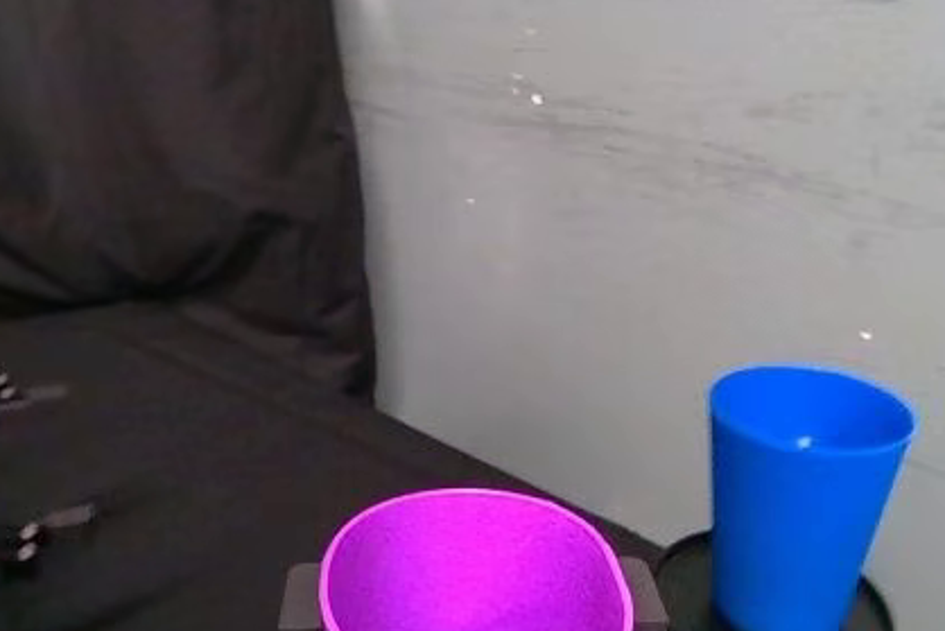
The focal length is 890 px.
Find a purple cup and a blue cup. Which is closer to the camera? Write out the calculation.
Purple cup: pixel (473, 602), depth: about 17.0 cm
Blue cup: pixel (824, 467), depth: about 26.5 cm
Compare the depths: 17.0 < 26.5
Closer: purple cup
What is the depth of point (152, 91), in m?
0.765
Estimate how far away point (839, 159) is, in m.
0.628
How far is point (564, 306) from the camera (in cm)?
86.3
